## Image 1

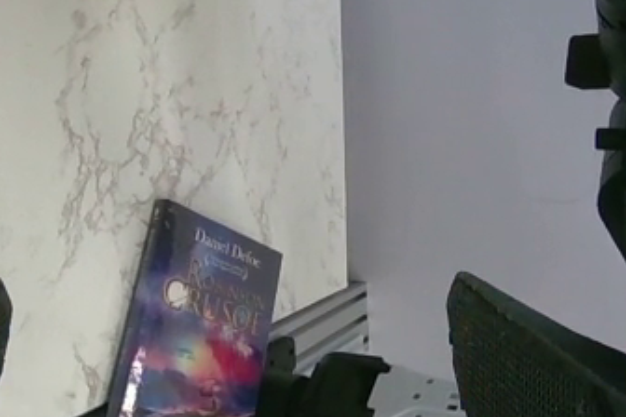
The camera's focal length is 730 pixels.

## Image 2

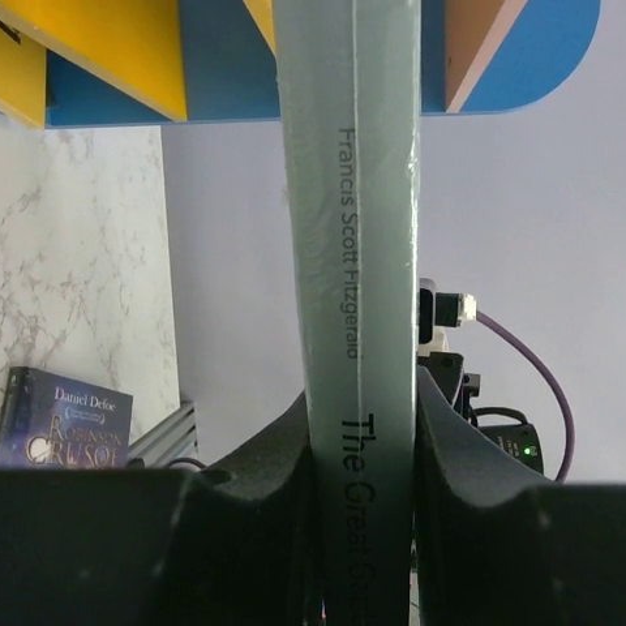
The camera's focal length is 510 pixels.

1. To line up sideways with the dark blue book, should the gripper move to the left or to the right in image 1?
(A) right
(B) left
B
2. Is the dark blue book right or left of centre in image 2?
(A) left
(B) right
A
